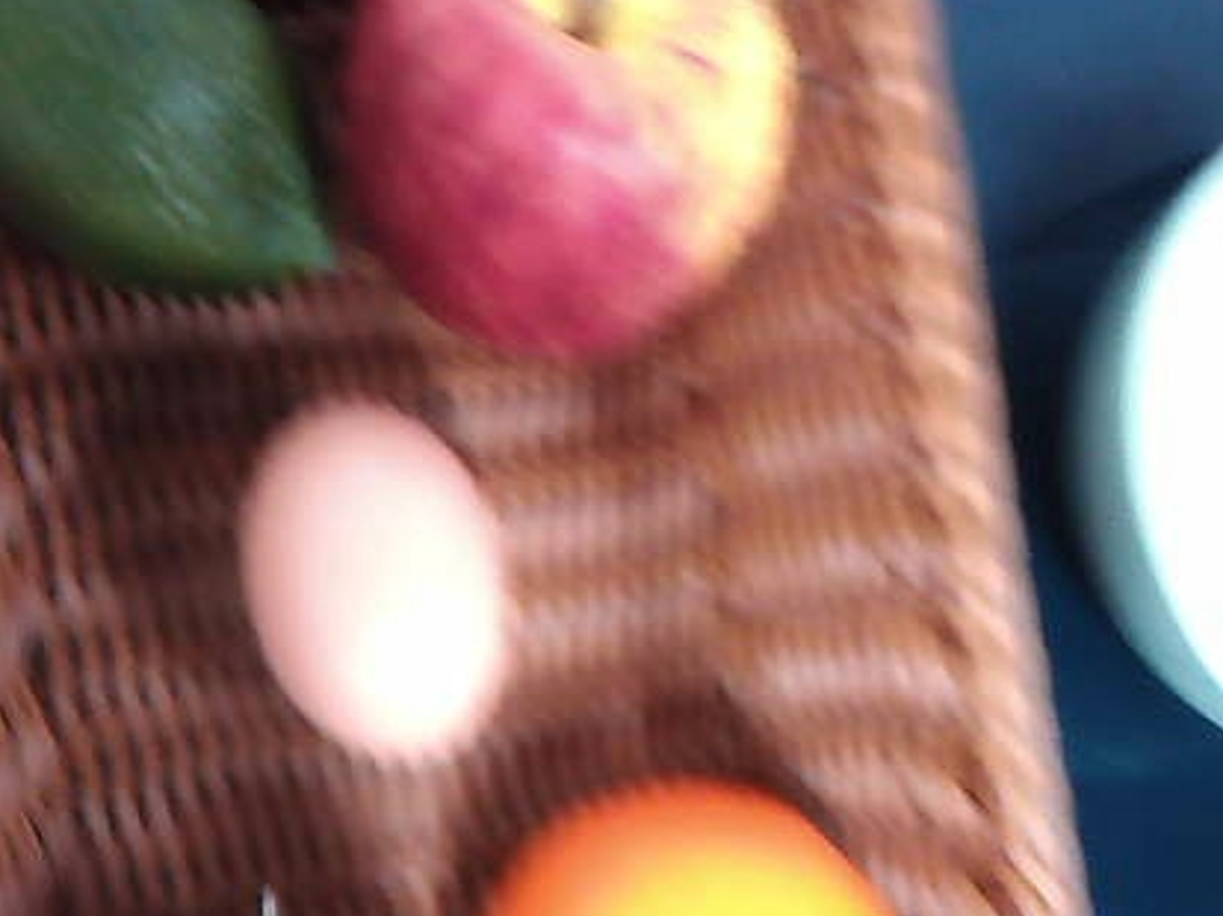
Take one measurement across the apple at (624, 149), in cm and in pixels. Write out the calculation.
True size ≈ 6.9 cm
Edge pixels: (347, 149), (787, 149)
Size in the image = 787 - 347 = 440 px
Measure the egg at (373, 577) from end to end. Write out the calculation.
True size ≈ 6.0 cm
Edge pixels: (357, 399), (390, 758)
Size in the image = √((390 - 357)² + (758 - 399)²) = 361 px
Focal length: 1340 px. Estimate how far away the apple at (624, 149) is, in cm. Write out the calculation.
Depth = focal length × true size / size in the image = 1340 × 6.9 / 440 = 21.0 cm
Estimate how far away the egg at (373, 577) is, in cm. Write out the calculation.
Depth = focal length × true size / size in the image = 1340 × 6.0 / 361 = 22.3 cm
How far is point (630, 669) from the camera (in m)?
0.27
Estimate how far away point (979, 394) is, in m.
0.23
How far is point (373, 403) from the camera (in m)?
0.26
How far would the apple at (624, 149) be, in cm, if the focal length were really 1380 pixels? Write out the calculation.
Depth = focal length × true size / size in the image = 1380 × 6.9 / 440 = 21.6 cm
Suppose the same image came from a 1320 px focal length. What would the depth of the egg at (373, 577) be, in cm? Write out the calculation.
Depth = focal length × true size / size in the image = 1320 × 6.0 / 361 = 21.9 cm
